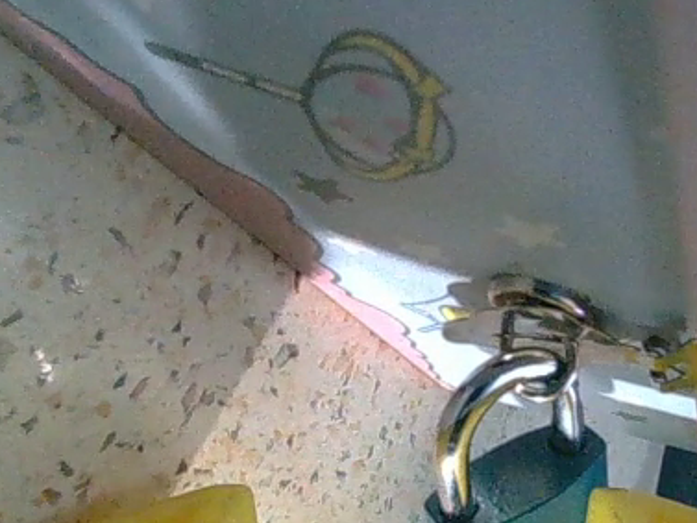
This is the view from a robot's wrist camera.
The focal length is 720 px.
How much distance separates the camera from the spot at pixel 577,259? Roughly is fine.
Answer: Roughly 69 mm.
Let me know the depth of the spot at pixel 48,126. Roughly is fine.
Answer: I'd say 76 mm.
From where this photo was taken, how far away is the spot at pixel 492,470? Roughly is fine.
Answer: It's 91 mm away.
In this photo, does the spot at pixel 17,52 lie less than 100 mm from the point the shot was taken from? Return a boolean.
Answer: true
